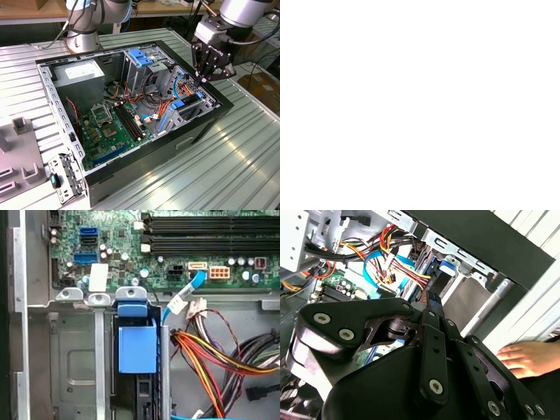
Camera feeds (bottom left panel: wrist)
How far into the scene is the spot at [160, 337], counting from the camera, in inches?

around 8.1 in

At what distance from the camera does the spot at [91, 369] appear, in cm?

around 34.9 cm

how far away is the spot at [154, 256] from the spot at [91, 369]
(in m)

around 0.131 m

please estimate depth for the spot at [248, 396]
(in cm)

around 35.2 cm

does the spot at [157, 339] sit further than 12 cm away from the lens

yes

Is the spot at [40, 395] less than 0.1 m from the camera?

no

